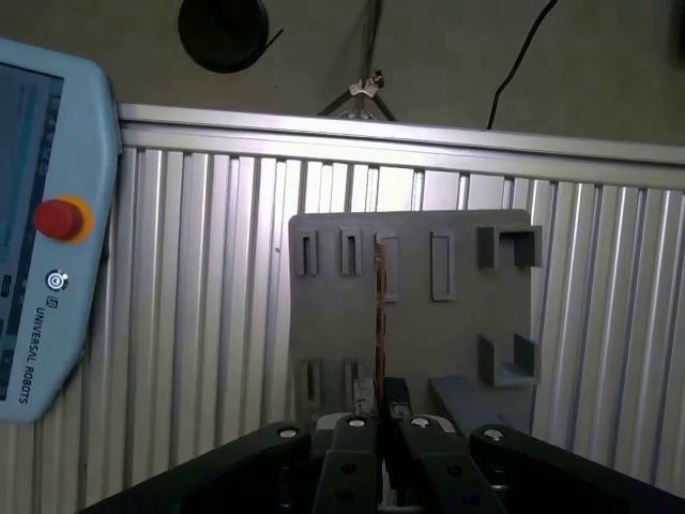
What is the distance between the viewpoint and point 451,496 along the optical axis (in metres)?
0.080

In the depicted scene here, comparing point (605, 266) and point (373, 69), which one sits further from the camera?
point (373, 69)

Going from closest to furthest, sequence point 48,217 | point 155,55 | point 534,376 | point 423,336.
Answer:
point 48,217, point 534,376, point 423,336, point 155,55

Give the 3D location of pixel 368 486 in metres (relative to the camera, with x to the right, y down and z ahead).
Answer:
(0.005, 0.045, 0.084)

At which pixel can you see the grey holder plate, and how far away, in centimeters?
(412, 311), 36.2 centimeters

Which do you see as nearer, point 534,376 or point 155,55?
point 534,376

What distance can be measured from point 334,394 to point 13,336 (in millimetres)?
263

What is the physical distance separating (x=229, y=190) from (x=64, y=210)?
122 mm

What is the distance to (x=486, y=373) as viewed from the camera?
1.165ft

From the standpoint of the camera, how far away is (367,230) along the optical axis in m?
0.354

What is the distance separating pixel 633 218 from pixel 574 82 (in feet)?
3.185

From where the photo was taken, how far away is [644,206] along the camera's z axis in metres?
0.369

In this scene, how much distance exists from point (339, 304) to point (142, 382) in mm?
186

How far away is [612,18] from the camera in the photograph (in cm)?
113.2

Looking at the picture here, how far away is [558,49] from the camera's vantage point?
3.725 ft

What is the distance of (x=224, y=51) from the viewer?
109.2 centimetres

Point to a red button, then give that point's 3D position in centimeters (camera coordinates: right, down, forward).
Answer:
(59, 220), at (-20.7, -3.0, 30.6)

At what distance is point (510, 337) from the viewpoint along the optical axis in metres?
0.366

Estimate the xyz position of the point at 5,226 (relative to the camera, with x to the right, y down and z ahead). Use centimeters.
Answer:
(-26.3, -2.7, 32.7)
